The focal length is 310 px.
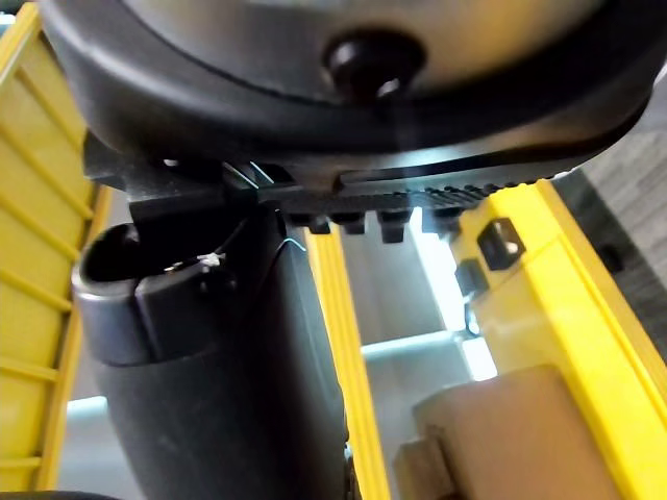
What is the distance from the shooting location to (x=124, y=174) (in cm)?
6.4

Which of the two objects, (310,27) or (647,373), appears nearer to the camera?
(310,27)

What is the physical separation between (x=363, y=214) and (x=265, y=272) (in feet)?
0.111

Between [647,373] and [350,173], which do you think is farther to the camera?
[647,373]

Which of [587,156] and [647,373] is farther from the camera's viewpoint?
[647,373]

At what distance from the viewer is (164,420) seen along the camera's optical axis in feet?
0.204

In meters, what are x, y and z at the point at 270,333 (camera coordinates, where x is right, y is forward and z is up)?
(-0.015, 0.067, -0.017)

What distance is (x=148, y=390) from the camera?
0.060 m

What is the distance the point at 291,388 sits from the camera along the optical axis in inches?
2.79

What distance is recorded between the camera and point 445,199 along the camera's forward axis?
74 mm

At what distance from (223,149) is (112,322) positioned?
0.037 meters

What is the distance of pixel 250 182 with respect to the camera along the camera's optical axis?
0.224 feet

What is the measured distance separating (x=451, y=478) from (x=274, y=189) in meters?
0.749

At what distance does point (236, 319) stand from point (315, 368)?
2.9 centimetres

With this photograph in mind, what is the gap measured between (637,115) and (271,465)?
0.327 feet

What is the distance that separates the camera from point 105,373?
0.201 feet

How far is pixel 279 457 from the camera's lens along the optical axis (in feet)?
0.227

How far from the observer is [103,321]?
0.187ft

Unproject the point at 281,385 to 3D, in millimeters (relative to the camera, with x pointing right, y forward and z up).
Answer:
(-13, 69, -29)

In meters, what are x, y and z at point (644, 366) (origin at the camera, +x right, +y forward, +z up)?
(0.520, 0.529, -0.191)
